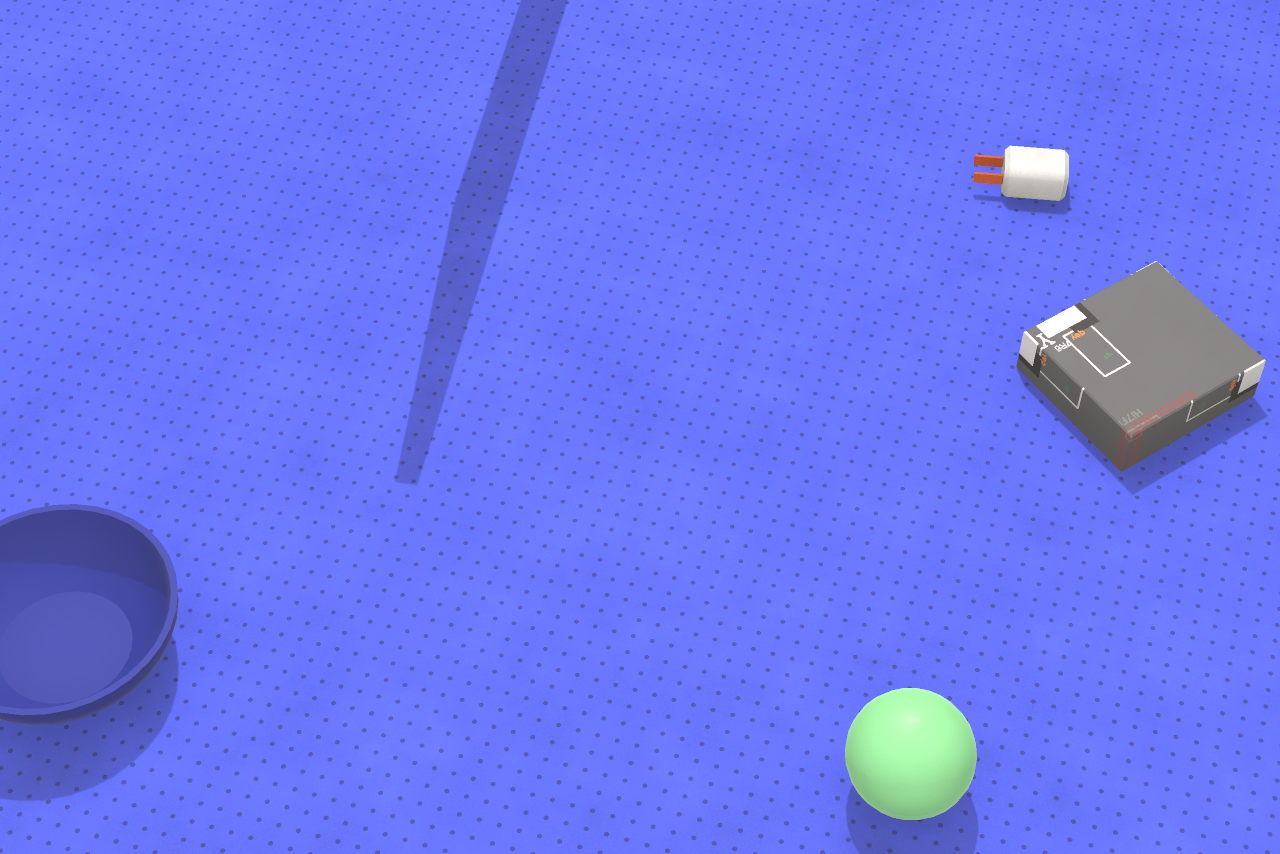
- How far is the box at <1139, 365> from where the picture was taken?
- 1024 mm.
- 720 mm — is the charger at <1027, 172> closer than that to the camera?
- No.
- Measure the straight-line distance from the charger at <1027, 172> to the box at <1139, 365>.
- 141 mm.
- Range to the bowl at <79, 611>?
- 966 mm.
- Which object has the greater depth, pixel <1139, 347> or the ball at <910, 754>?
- Pixel <1139, 347>.
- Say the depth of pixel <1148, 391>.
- 1015 mm.
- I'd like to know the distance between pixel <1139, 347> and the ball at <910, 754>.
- 267 mm.
